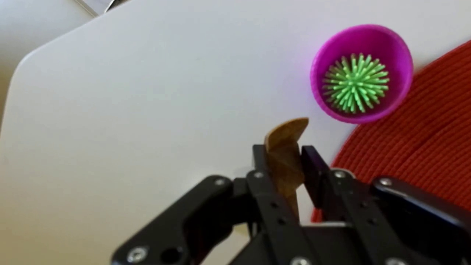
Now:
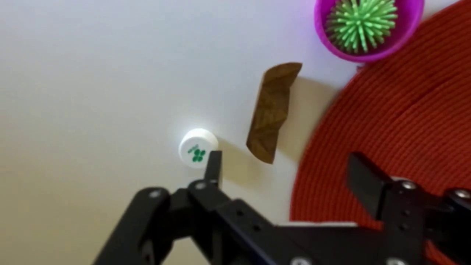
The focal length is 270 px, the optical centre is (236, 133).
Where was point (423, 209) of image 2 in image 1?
on the gripper
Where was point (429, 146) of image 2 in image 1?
[438, 188]
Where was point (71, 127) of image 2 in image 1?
[89, 197]
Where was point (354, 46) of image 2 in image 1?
[351, 109]
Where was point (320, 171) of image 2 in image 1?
hidden
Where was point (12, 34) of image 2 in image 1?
[30, 118]
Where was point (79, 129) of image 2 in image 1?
[96, 199]
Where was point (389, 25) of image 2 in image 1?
[383, 90]
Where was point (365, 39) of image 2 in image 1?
[362, 103]
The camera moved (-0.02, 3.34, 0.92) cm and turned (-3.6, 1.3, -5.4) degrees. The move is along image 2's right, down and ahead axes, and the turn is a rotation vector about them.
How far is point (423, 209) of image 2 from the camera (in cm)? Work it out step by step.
Match in image 1: it moves with the camera, so can't triangulate
Depth ≈ 9.8 cm
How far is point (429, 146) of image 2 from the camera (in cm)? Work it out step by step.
Match in image 1: (438, 188)
Lens distortion: small
Corrected for the turn = (438, 188) rotated by (3.6, -1.3, 5.4) degrees = (421, 188)
Shift in y = 188 − 146 = 42 px
Pixels from centre = 188 − 133 = 55 px
Depth = (focal length × move down − pixels from centre × move ahead) / shift = (270 × 3.34 − 55 × 0.92) / 42 = (901.8 − 50.6) / 42 = 851.2 / 42 = 20.3 cm
